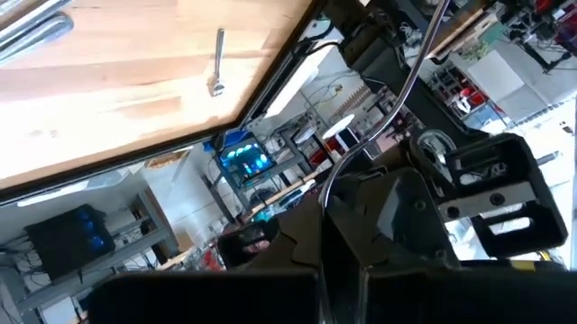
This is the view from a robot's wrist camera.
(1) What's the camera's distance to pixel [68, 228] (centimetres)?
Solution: Around 236.2 centimetres
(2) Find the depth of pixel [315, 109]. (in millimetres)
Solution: Around 3974 millimetres
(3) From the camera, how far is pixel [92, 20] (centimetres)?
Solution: Around 29.1 centimetres
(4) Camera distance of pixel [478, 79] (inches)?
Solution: Around 72.4 inches
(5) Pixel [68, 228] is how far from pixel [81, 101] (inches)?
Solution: Around 101.5 inches
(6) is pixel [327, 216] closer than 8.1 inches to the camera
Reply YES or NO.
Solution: YES
